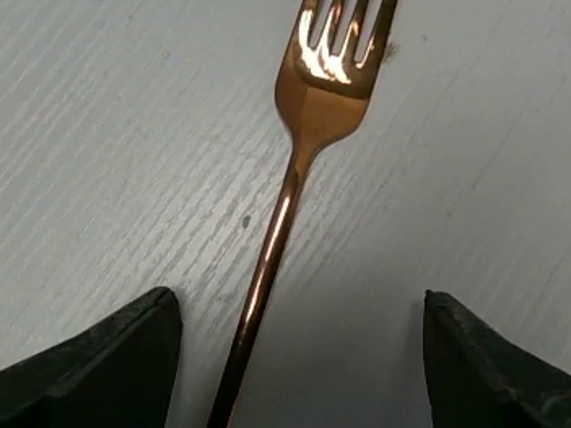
[request] Less than 3 in between the lens and the rose-gold fork at pixel x=331, y=64?
[reply] Nope.
[request] I'd like the distance from the camera to the spot at pixel x=355, y=269. (Unit: inches)
[reply] 6.1 in.
[request] Can you tell how far the spot at pixel x=566, y=80 is from the camera? (Unit: inches)
[reply] 6.3 in.
[request] Checking: how far is the spot at pixel x=248, y=10 from my camera right now? (Unit: inches)
[reply] 6.4 in.
[request] From the viewpoint of this shot, is the spot at pixel x=184, y=2 under 13 in away?
[reply] Yep.
[request] Give me the depth of the spot at pixel x=158, y=26. (Unit: inches)
[reply] 6.4 in.
[request] Work out how far the spot at pixel x=36, y=227 is from the camera's viewpoint. (Unit: inches)
[reply] 6.1 in.
